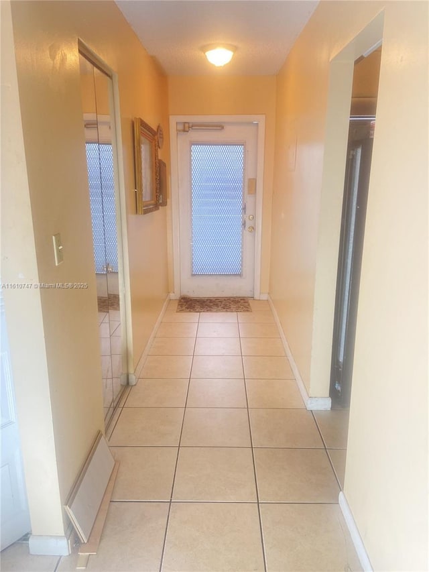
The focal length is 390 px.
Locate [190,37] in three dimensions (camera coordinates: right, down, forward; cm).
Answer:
(-17, -182, 288)

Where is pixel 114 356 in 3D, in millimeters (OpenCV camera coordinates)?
(-625, 439, 2461)

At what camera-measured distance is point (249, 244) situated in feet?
14.9

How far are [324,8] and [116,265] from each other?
6.12ft

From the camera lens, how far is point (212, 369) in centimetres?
295

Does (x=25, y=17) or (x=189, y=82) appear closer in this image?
(x=25, y=17)

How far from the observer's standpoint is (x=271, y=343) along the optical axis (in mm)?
3441

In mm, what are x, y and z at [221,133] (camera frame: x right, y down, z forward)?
(76, -1650, 4258)

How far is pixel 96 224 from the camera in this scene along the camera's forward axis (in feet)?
6.73

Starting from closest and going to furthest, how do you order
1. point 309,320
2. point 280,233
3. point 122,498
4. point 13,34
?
point 13,34, point 122,498, point 309,320, point 280,233

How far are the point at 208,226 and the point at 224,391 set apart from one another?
2331 mm

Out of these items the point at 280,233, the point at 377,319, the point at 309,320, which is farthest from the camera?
the point at 280,233

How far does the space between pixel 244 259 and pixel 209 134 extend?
1.44m

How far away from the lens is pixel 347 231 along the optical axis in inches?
90.2

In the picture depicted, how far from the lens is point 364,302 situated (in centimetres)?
145

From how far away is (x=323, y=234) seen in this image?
7.30ft

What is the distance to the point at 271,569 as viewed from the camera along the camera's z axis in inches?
56.2

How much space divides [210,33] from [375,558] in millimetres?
3132

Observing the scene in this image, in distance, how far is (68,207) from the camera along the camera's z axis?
1519 mm

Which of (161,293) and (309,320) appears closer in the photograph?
(309,320)

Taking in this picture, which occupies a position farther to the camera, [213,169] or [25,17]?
[213,169]

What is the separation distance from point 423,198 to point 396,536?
970mm

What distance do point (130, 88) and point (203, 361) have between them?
201cm
